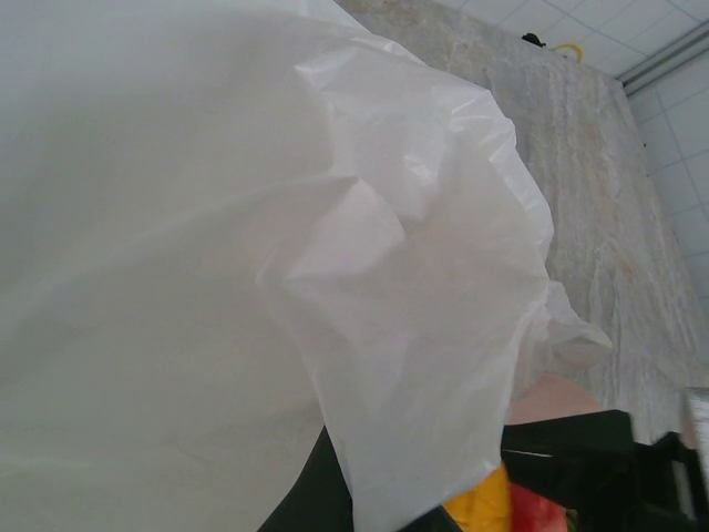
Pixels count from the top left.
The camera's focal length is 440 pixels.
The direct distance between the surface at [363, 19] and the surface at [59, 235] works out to 0.313 meters.
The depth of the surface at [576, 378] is 0.404 meters.
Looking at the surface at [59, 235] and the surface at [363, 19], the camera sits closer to the surface at [59, 235].
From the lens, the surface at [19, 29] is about 0.233 meters away.
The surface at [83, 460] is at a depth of 0.194 meters.
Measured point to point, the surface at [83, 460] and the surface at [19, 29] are 0.227 meters apart.
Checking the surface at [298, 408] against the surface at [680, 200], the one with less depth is the surface at [298, 408].
